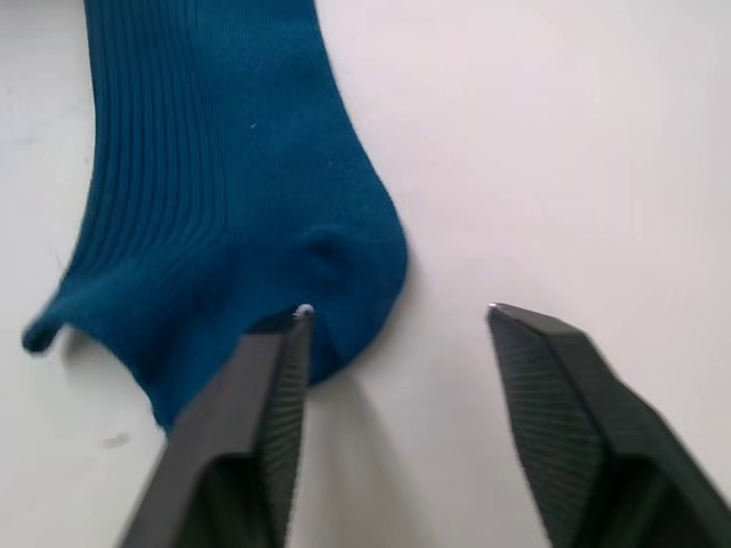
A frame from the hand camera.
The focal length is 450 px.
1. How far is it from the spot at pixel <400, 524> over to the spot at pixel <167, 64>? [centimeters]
Roughly 14.9 cm.
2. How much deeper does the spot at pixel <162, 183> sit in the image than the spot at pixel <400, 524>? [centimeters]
The spot at pixel <162, 183> sits 2.8 cm further back.
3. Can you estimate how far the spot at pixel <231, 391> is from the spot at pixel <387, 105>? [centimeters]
Estimated: 10.6 cm.
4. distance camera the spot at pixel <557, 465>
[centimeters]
Around 6.7 cm.
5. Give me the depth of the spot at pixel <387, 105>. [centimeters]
Roughly 13.9 cm from the viewpoint.
